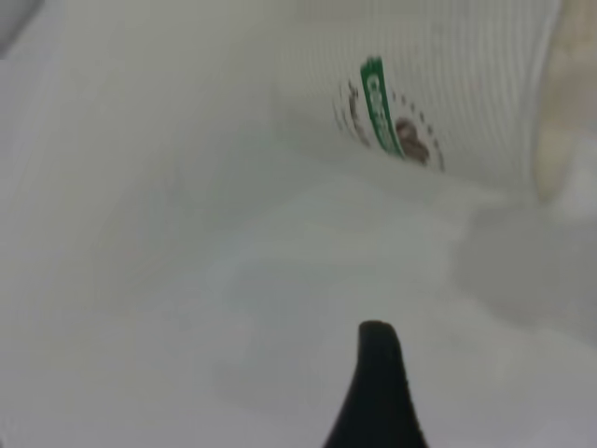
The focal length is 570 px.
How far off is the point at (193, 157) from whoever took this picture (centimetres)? approximately 38.8 cm
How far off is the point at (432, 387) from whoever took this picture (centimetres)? approximately 32.4 cm
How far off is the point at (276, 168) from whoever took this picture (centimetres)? approximately 35.7 cm
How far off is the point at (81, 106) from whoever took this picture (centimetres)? approximately 43.4 cm
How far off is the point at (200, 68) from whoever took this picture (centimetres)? approximately 37.4 cm
